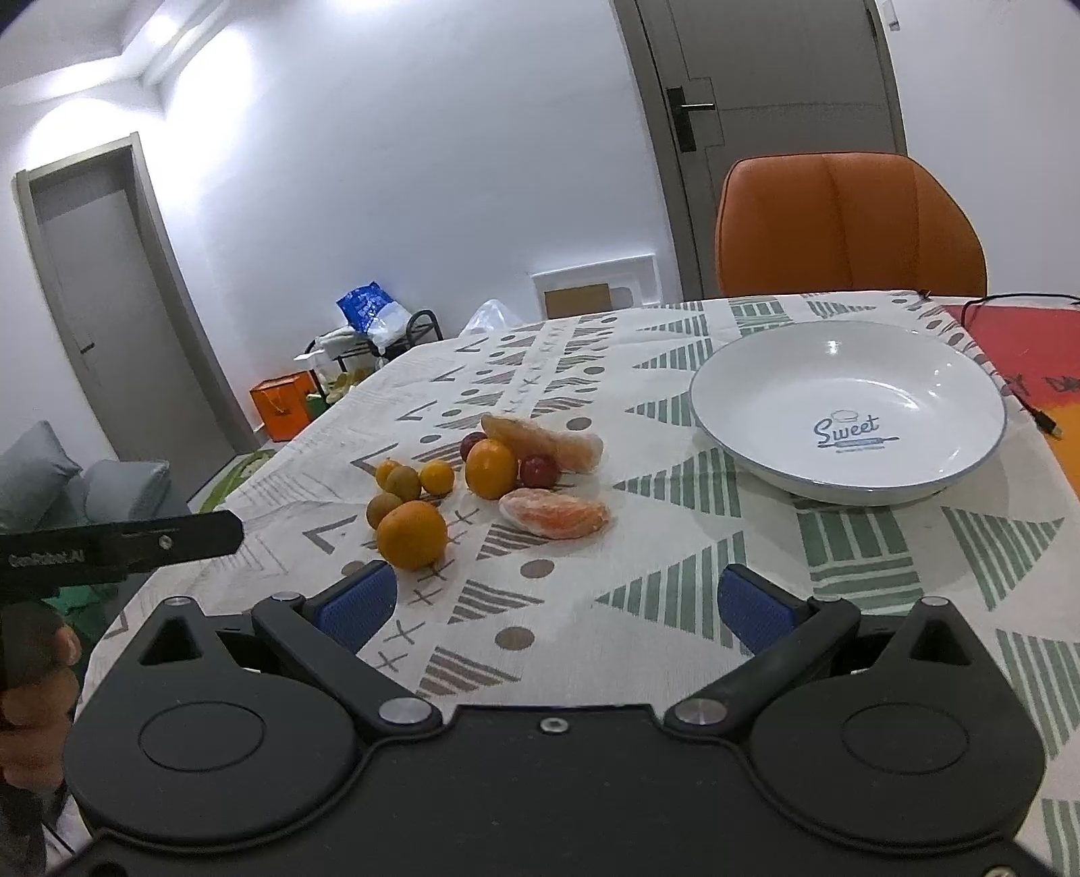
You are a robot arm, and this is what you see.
If the robot picked up the small orange near (493,464), which horizontal direction would it need to carry it to reach the white plate near (845,412)?
(A) left
(B) right
(B)
Getting the dark red fruit near (538,470) to the white plate near (845,412) means moving it which way on screen, right or left?
(A) left
(B) right
(B)
Which horizontal direction in the frame leads the white plate near (845,412) to the peeled citrus segment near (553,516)?
(A) right
(B) left
(B)
Going by the photo, to move the white plate near (845,412) to where the pale elongated fruit near (579,452) is, would you go right or left?
(A) left
(B) right
(A)
For grasp planning: is the width of the peeled citrus segment more than 0.4 inches?
(A) No
(B) Yes
(B)
if the fingers only open to 0.6 inches, is the small orange near (493,464) narrow enough for them?
(A) Yes
(B) No
(B)
